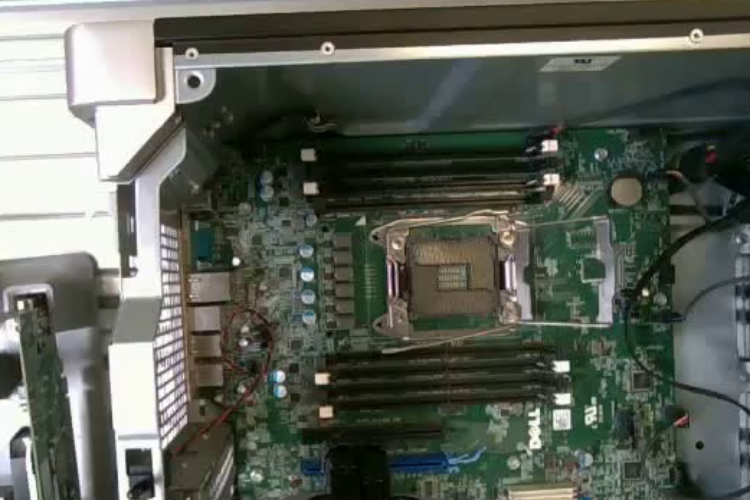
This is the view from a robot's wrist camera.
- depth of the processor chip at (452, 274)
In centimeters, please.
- around 35.7 centimeters
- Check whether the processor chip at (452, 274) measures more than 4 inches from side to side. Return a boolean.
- false
